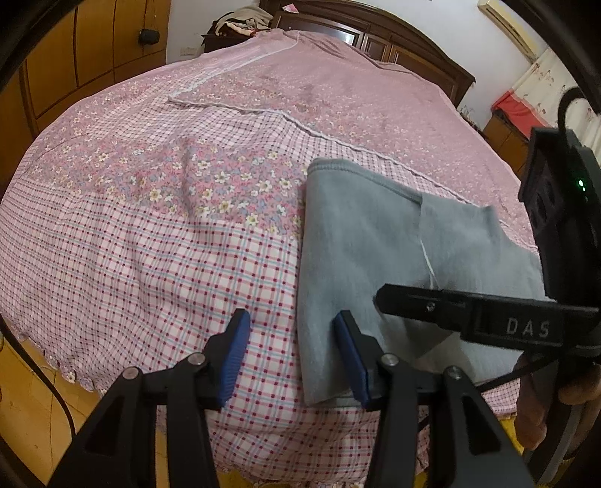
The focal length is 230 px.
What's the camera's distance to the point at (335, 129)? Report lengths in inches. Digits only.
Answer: 10.2
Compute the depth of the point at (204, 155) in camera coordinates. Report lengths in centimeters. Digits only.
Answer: 17.3
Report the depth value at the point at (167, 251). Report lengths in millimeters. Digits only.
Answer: 142
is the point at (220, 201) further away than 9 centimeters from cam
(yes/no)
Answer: Yes.
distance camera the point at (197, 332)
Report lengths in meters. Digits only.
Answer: 0.123
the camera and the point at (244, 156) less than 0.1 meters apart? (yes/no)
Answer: No.
